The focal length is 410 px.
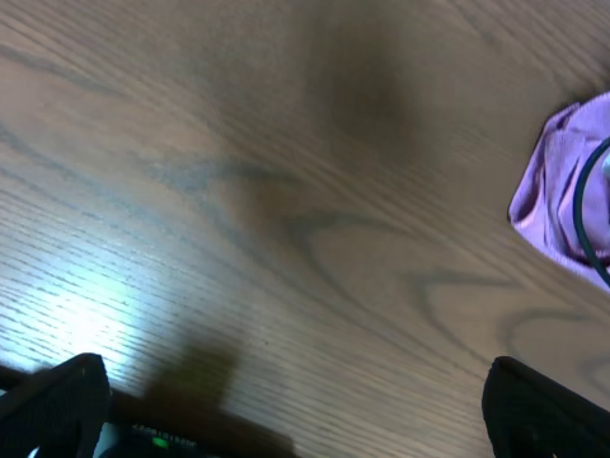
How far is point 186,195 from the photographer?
29.6 cm

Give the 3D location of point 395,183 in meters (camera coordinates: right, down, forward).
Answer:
(0.073, -0.037, 0.338)

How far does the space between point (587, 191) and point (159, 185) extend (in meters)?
0.369

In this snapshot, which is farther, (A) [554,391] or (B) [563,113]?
(B) [563,113]

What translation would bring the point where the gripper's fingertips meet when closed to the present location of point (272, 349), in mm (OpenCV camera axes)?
(-21, 57, 217)

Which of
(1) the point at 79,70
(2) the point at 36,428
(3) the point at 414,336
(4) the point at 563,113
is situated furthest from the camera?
(4) the point at 563,113

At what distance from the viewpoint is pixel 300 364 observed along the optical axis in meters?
0.317

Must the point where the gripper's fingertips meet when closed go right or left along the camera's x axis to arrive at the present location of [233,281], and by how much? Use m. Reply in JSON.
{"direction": "left", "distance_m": 0.049}

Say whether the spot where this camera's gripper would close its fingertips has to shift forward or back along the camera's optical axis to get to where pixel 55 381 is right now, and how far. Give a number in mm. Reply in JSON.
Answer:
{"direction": "back", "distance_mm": 20}

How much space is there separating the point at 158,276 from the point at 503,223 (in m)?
0.289

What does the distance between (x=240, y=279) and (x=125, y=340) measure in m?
0.091

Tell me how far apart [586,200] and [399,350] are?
8.66 inches

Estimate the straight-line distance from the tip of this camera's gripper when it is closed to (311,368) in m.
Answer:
0.236

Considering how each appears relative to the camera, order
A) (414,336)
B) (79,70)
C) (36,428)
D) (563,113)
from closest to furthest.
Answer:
(36,428)
(79,70)
(414,336)
(563,113)

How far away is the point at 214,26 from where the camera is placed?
30.1cm

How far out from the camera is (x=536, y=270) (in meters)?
0.372

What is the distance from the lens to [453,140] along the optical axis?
351mm

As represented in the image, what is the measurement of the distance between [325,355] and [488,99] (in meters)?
0.257

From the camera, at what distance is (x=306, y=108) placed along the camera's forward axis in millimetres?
319

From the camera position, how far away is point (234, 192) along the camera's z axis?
30.5 centimetres

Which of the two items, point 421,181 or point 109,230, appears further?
point 421,181

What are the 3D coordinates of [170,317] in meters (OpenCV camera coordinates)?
(-0.096, 0.063, 0.293)

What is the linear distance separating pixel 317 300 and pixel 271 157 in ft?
0.379

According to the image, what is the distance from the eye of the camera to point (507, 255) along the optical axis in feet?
1.196

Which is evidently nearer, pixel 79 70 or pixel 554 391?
pixel 554 391

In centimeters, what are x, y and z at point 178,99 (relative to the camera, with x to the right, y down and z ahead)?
(-9.1, -9.3, 29.5)

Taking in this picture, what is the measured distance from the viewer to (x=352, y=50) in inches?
12.95
